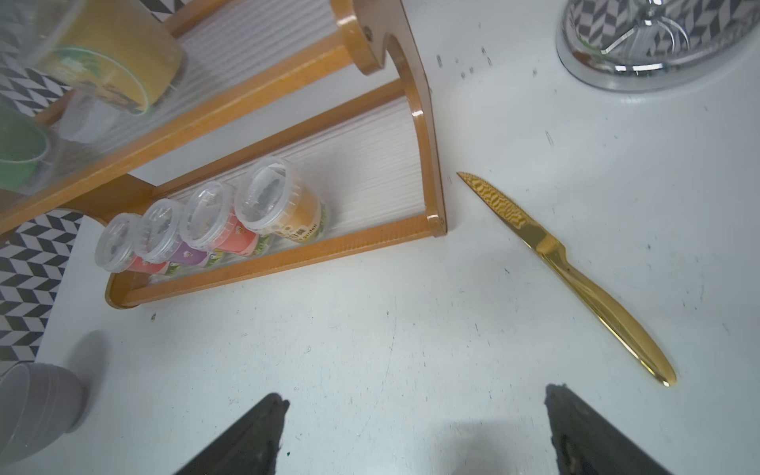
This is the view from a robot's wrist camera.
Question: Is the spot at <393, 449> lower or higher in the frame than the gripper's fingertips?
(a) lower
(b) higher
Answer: a

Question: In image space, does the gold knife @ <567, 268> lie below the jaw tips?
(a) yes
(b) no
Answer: b

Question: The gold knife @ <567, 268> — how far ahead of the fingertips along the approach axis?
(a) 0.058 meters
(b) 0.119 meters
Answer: b

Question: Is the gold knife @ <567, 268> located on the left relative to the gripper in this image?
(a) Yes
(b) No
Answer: b

